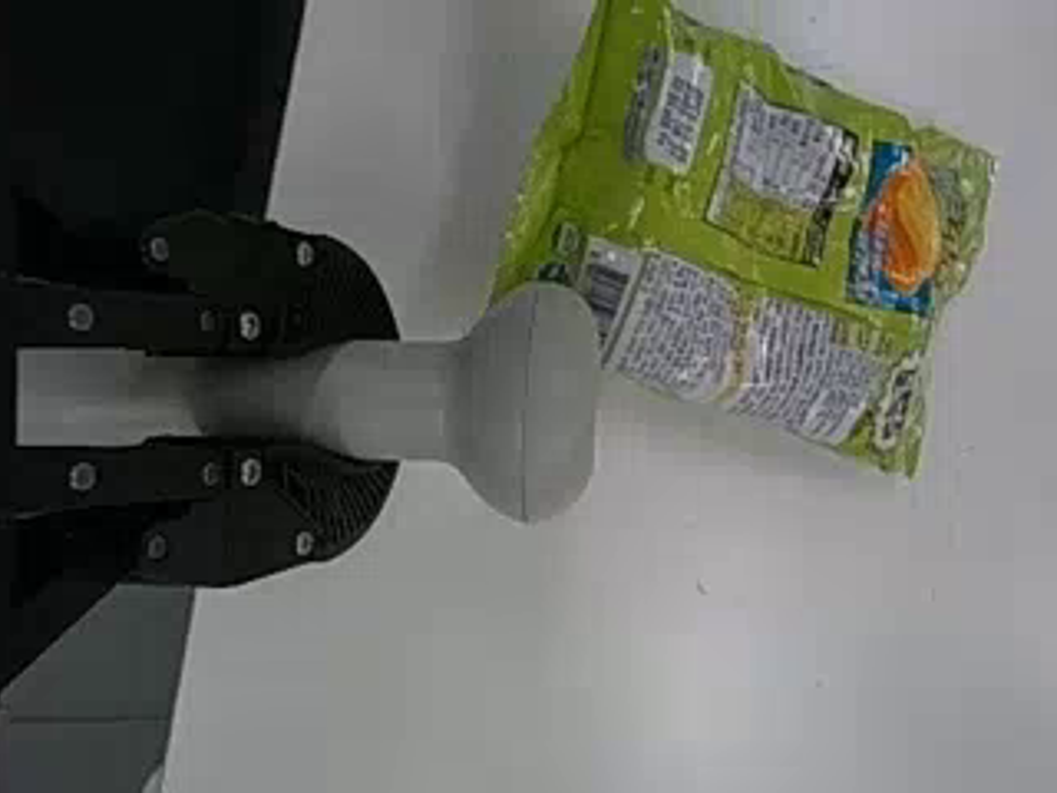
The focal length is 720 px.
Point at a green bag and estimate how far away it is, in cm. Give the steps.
Location: (748, 209)
Edges: (684, 398), (824, 84)
Span in pixels = √((824 - 684)² + (398 - 84)²) = 344 px
True span ≈ 14.4 cm
Depth = focal length · true span / span in pixels = 720 · 14.4 / 344 = 30.1 cm
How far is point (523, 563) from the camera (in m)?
0.318
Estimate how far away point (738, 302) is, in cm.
29.3
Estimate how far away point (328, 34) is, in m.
0.257
